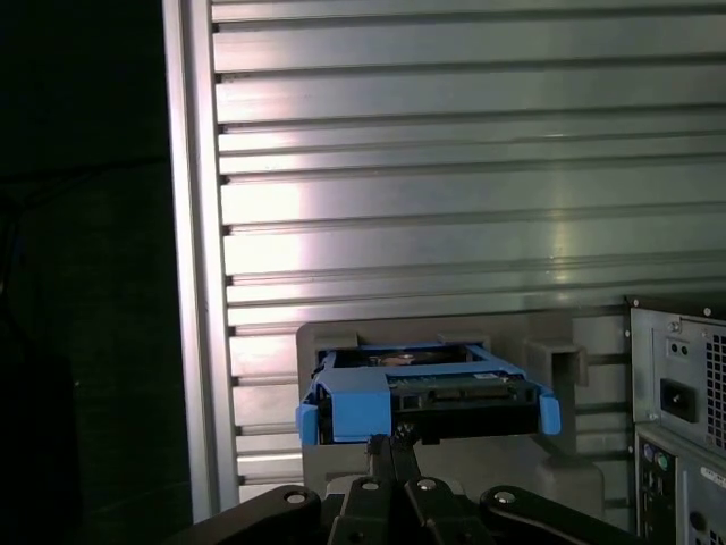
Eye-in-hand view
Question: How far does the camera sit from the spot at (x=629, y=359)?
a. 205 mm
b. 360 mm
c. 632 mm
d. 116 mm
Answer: b

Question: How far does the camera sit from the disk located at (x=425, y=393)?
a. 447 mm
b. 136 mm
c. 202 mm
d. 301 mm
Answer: c

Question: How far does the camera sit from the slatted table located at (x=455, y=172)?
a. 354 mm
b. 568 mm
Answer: a

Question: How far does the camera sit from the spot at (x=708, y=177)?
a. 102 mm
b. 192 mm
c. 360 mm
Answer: c

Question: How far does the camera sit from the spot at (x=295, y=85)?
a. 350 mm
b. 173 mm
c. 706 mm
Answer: a

